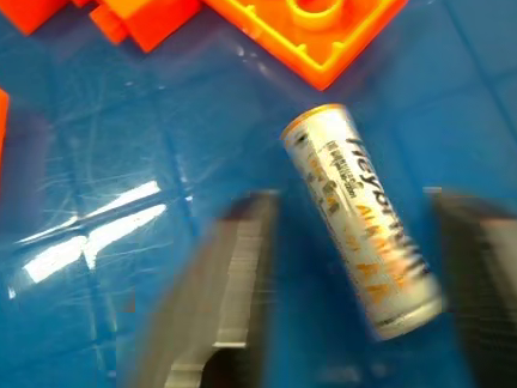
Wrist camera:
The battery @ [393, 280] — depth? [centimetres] Close to 9.4 cm.
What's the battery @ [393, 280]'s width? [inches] 0.6 in, roughly.
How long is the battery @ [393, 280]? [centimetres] It's about 5.1 cm long.
